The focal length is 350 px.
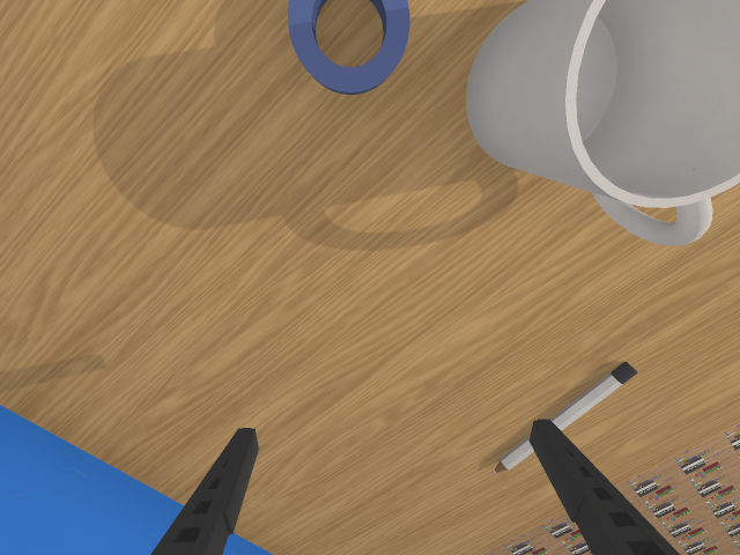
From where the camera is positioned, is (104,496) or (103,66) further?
(104,496)

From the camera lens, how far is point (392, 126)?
185 mm

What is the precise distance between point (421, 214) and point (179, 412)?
0.223 meters

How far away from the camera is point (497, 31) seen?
0.514 ft

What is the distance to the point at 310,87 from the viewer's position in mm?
176

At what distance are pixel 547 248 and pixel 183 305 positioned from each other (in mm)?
231

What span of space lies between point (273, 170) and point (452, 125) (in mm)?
99

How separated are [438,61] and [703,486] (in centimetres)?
196.6

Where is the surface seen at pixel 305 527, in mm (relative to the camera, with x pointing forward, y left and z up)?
(321, 58, -228)

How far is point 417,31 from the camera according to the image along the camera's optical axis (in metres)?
0.169

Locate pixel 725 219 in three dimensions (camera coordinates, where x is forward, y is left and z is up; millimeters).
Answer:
(216, -218, 36)

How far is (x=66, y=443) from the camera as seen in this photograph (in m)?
0.263

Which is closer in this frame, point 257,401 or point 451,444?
point 257,401

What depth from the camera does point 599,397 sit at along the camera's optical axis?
0.258m

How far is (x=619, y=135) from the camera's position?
168mm

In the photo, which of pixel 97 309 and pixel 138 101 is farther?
pixel 97 309

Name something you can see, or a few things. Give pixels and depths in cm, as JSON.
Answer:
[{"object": "pencil", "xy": [571, 412], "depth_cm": 26.6}, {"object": "mug", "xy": [626, 101], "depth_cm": 17.1}]

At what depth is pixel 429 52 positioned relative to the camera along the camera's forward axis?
172 millimetres
